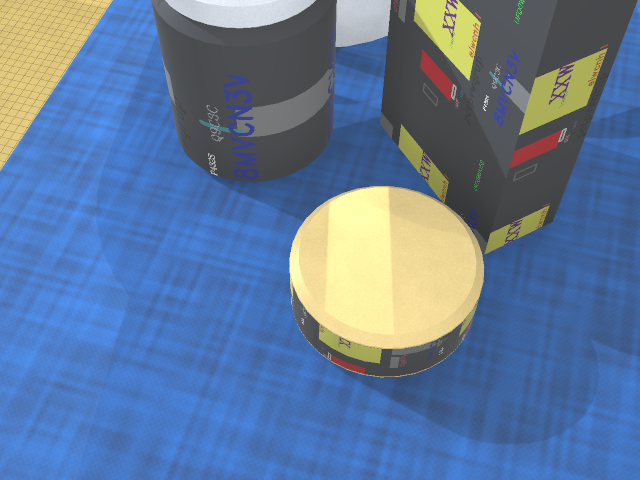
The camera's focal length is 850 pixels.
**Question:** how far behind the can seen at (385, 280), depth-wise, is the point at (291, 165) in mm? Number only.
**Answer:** 66

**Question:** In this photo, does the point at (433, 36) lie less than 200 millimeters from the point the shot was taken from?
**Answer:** no

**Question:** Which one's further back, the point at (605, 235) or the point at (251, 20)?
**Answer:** point at (605, 235)

